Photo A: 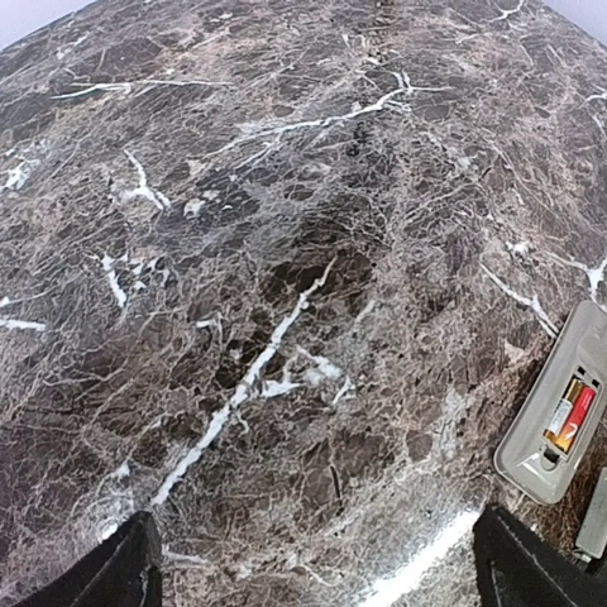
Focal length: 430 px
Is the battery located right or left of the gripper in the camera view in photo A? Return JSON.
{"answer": "right"}

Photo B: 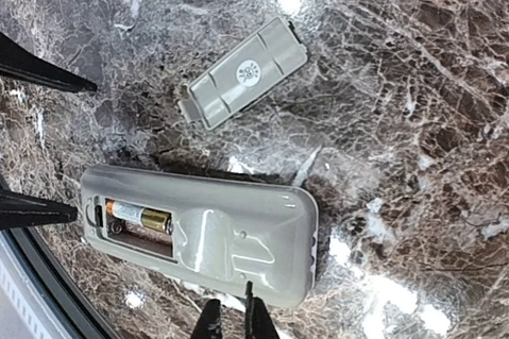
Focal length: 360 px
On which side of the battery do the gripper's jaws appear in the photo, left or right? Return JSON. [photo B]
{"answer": "right"}

